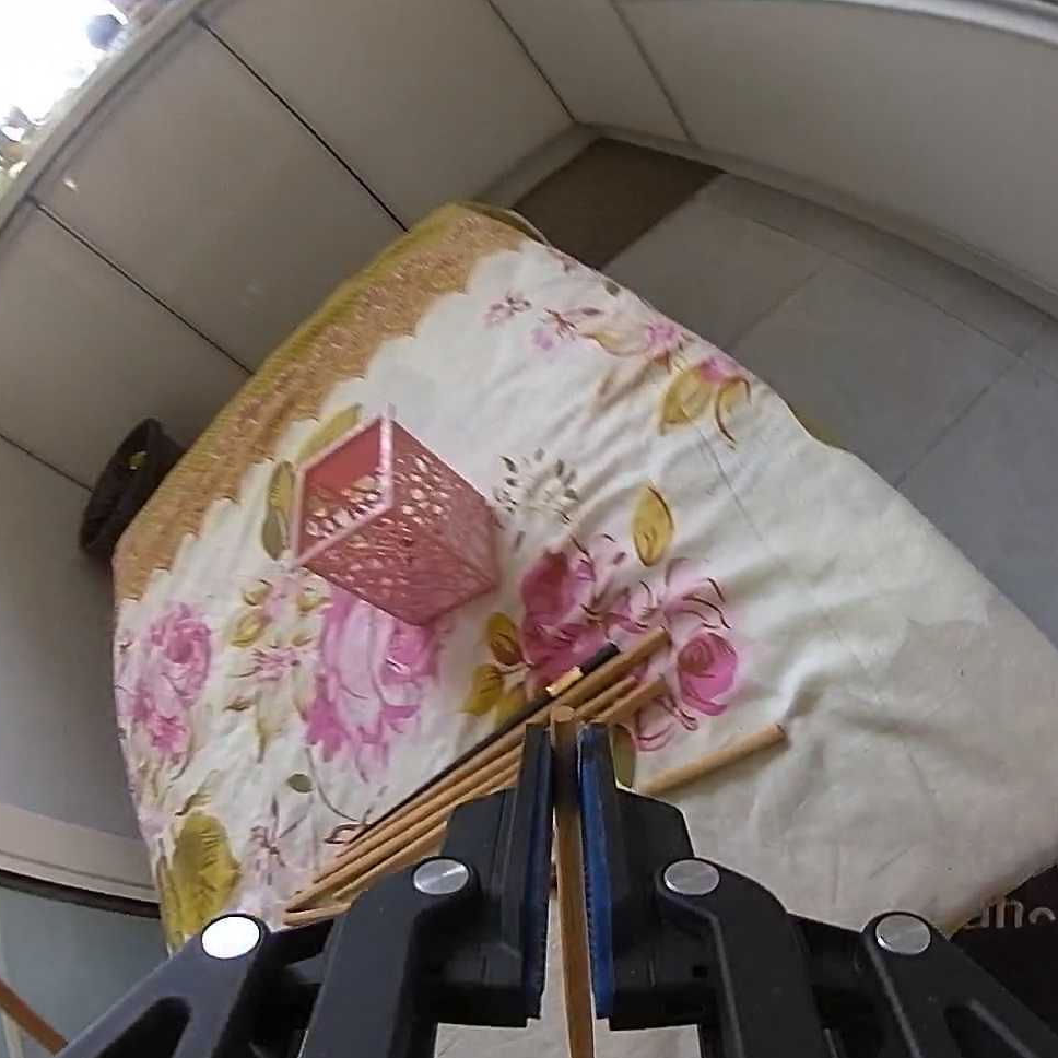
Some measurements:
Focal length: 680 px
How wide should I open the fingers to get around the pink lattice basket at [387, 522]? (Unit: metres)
about 0.128 m

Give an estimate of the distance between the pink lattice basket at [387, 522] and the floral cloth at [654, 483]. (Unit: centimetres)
about 14.6 cm

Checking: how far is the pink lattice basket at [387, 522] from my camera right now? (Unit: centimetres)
about 33.1 cm

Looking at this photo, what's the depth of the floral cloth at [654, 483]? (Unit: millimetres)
about 369 mm

